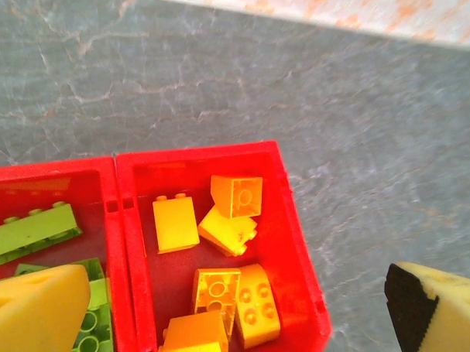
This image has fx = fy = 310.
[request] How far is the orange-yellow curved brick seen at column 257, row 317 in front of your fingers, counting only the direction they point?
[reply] approximately 96 millimeters
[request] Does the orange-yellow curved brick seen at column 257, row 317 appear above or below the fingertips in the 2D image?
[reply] below
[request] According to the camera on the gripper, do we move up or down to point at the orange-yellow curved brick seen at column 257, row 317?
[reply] down
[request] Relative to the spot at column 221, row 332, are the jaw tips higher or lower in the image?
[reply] higher
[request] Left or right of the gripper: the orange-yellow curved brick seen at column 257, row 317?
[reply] right
